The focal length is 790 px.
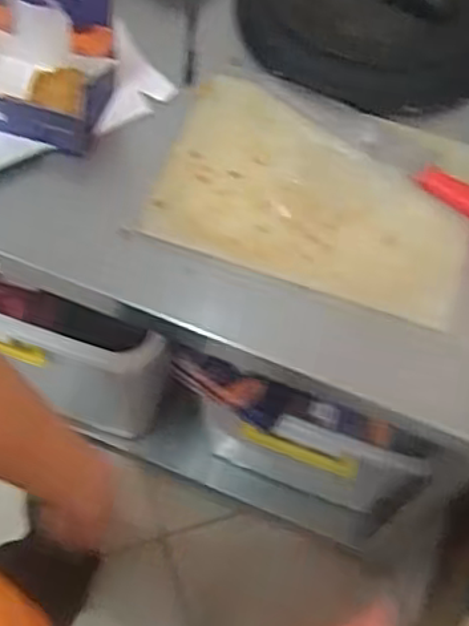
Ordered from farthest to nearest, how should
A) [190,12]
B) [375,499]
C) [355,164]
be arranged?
[375,499] > [190,12] > [355,164]

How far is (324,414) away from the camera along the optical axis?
3.591 ft

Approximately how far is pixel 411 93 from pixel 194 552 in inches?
38.05

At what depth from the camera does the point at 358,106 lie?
0.993m

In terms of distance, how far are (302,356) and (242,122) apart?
0.305m

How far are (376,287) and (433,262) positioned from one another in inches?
2.87

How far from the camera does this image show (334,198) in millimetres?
869

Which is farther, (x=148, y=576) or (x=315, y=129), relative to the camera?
(x=148, y=576)

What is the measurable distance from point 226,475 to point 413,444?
0.467m

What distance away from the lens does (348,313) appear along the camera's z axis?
2.695 feet

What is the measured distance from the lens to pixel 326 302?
32.60 inches

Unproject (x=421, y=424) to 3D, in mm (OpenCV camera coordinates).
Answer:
(186, 112, 789)

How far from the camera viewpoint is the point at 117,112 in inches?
38.03

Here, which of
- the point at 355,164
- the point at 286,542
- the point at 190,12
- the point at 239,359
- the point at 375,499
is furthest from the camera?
the point at 286,542

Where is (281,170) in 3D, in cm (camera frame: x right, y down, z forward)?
(5.1, -15.7, 88.9)

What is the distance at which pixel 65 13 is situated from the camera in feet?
2.795

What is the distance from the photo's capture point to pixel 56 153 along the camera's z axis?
904 millimetres

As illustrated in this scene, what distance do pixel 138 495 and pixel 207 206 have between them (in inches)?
35.15

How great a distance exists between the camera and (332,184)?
2.872 ft

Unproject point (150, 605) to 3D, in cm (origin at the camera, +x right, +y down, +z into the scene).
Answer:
(-15.9, 55.5, 146.4)

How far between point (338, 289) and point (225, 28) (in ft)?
1.344

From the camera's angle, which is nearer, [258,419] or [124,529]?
[258,419]

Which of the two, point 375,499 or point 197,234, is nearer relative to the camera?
point 197,234
